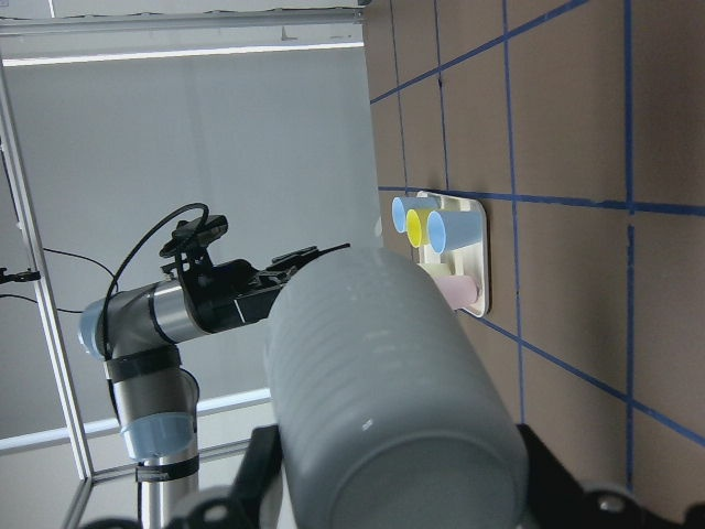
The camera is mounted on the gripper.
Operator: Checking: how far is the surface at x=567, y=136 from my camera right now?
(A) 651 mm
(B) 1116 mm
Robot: A
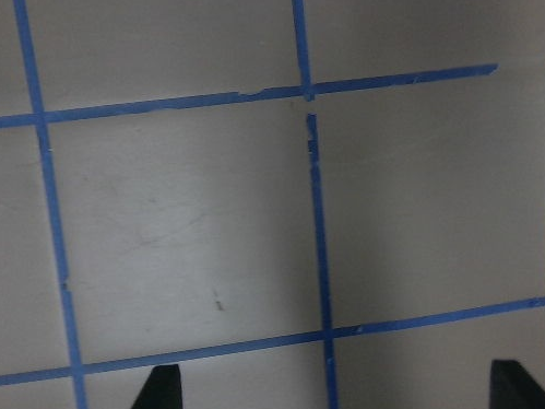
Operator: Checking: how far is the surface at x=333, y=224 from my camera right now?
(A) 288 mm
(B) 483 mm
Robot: B
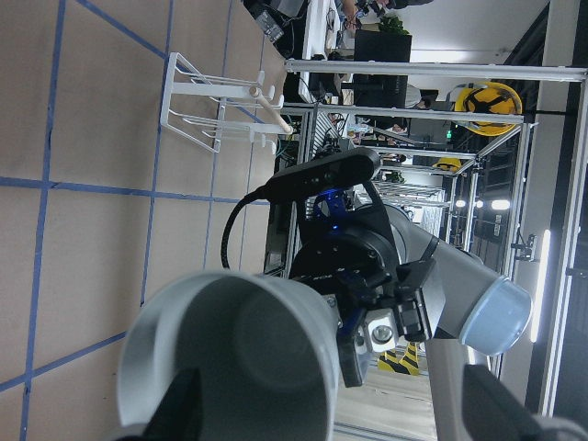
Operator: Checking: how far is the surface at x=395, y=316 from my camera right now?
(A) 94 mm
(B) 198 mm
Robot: B
